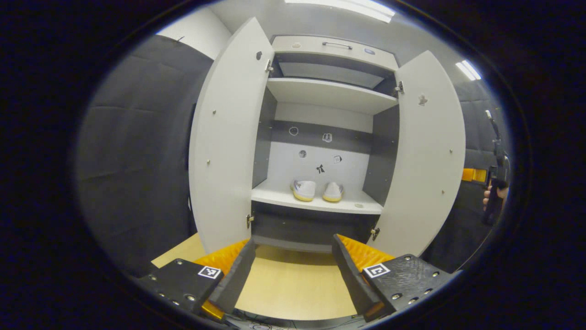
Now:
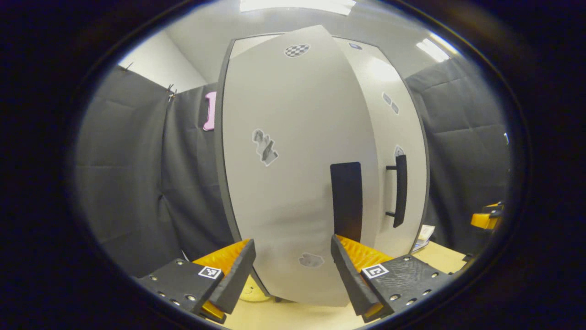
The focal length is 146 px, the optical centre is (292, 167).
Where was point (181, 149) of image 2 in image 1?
hidden
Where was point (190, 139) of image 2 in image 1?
hidden
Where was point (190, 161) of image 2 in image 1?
hidden
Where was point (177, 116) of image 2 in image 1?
hidden
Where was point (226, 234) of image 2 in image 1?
hidden
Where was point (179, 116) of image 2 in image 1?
hidden
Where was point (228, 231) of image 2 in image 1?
hidden
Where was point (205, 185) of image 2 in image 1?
hidden
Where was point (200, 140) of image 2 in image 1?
hidden
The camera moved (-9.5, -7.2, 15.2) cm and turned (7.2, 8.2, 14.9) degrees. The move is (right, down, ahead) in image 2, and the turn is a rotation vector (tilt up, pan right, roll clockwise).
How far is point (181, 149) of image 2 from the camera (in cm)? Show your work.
Same point in image 1: hidden, so can't triangulate
Depth ≈ 75.9 cm
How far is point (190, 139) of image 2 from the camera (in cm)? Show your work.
Same point in image 1: hidden, so can't triangulate
Depth ≈ 78.8 cm
